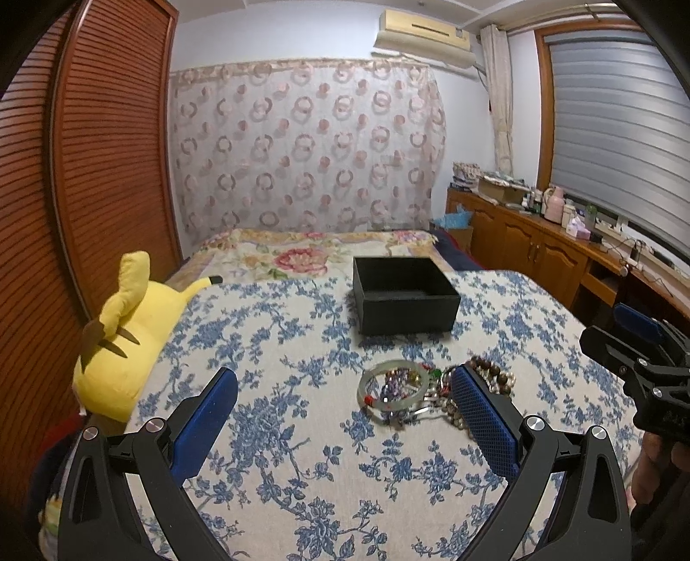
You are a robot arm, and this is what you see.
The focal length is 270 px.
Prompt: Please report the distance between the lens and pixel (265, 449). No need to be exact.
Response: 20 cm

Prompt: Check: pixel (484, 121) nearer than 100 cm to camera?
Response: no

Prompt: Is pixel (334, 350) less than 62 cm out from the lens?
Response: yes

Prompt: What's the z-distance of pixel (450, 294) from the camera? No need to be exact.
Response: 34 cm

Prompt: Pixel (197, 326) — depth? No need to be exact.
Response: 34 cm

Prompt: Pixel (265, 449) from pixel (197, 326), distance? No need to be exact.
Response: 22 cm

Prompt: how far away is pixel (250, 209) from the camera in this shot
No need to be exact.
Response: 203 cm

